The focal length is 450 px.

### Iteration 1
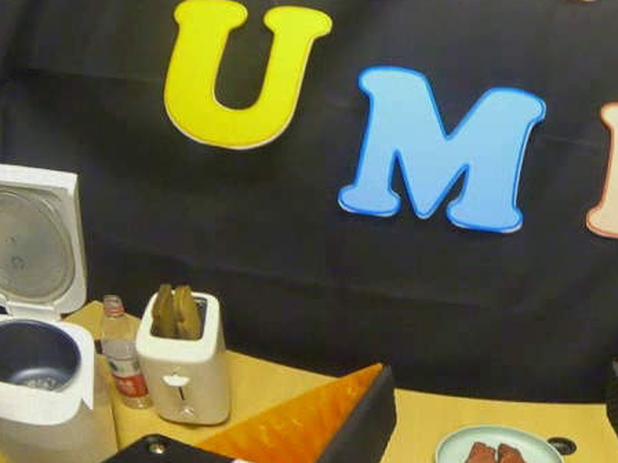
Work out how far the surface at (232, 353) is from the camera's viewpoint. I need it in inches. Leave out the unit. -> 34.1

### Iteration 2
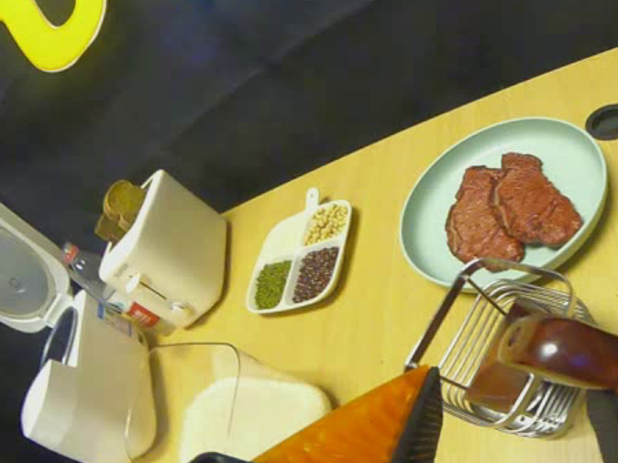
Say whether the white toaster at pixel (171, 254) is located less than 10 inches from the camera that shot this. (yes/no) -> No.
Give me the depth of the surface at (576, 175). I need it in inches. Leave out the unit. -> 12.5
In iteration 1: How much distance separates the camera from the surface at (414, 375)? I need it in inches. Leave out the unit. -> 33.7
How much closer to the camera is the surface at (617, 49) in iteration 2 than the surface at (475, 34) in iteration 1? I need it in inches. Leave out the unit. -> 11.6
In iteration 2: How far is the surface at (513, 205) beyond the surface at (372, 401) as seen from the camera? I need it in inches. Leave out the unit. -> 7.9
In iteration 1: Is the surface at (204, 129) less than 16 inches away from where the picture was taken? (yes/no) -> No.
